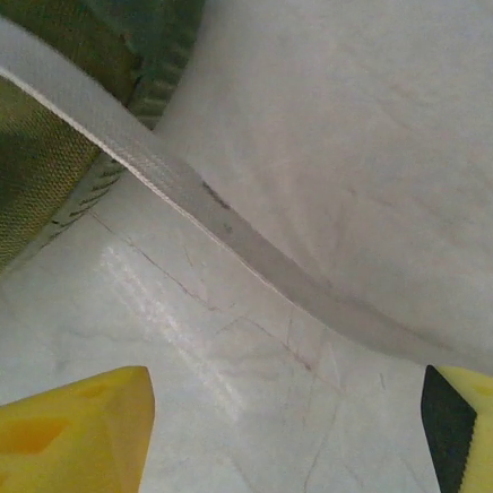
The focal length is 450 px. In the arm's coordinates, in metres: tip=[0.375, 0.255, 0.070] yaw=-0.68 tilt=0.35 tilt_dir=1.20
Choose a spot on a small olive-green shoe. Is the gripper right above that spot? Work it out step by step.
Small olive-green shoe: at (13, 175)
Where the gripper would land: (303, 314)
Error right in the picture ~ -0.067 m
Error up in the picture ~ 0.045 m
Picture right, in the arm's axes = (cos(yaw), sin(yaw)) = (cos(-0.68), sin(-0.68)) = (0.778, -0.629)
Picture up, in the arm's axes = (-sin(yaw), cos(yaw)) = (0.629, 0.778)
Move = error right * picture right + error up * picture up = -0.067 * (0.778, -0.629) + 0.045 * (0.629, 0.778) = (-0.024, 0.077) m
Goal = tip + move = (0.375, 0.255) + (-0.024, 0.077) = (0.351, 0.332) m
Length of the move = sqrt((-0.024)**2 + 0.077**2) = 0.081 m
Lined up (within 0.02 m)? 0.081 >= 0.02, so no
